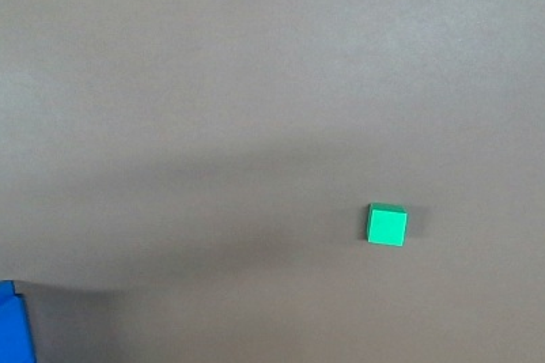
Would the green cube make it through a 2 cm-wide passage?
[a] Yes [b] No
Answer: [b] No
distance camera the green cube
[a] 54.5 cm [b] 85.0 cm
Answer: [a] 54.5 cm
